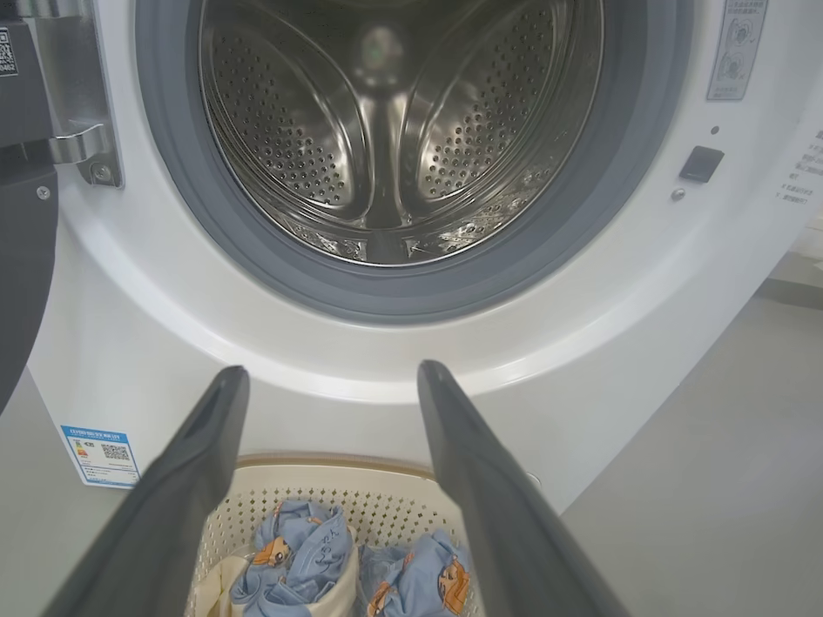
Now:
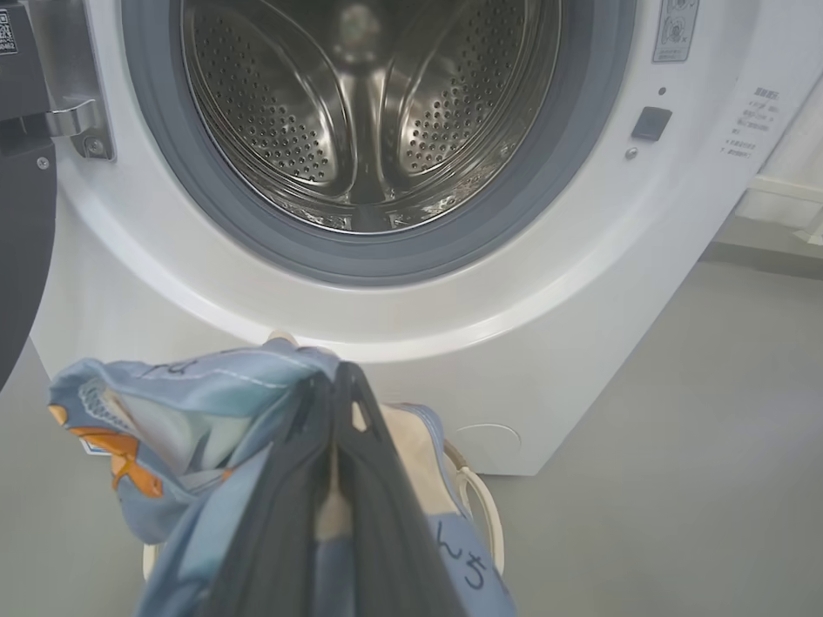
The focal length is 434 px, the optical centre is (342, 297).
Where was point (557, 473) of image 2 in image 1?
[577, 520]
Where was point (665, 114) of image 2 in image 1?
[717, 155]
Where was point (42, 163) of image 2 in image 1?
[42, 192]
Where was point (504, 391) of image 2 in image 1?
[527, 436]
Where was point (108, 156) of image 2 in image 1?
[115, 182]
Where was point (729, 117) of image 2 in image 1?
[787, 160]
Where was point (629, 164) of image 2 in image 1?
[675, 206]
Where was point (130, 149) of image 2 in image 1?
[138, 172]
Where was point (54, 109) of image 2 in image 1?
[58, 134]
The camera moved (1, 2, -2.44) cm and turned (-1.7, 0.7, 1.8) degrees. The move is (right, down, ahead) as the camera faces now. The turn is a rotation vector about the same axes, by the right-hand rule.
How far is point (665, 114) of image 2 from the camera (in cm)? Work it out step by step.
Match in image 1: (717, 155)
Lens distortion: too large to triangulate
Depth by eye ≈ 29.5 cm
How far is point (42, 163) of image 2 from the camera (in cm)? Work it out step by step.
Match in image 1: (42, 192)
Lens distortion: small
With the camera's turn undone = (42, 192) rotated by (1.7, -0.7, -1.8) degrees = (28, 187)
Parallax in y = 187 − 163 = 24 px
Pixels from centre = 187 − 297 = -110 px
Depth = (focal length × move down − pixels from centre × move ahead) ÷ parallax = (434 × 2 − (-110) × (-2.44)) ÷ 24 = (868 − 268.4) ÷ 24 = 599.6 ÷ 24 = 25.0 cm
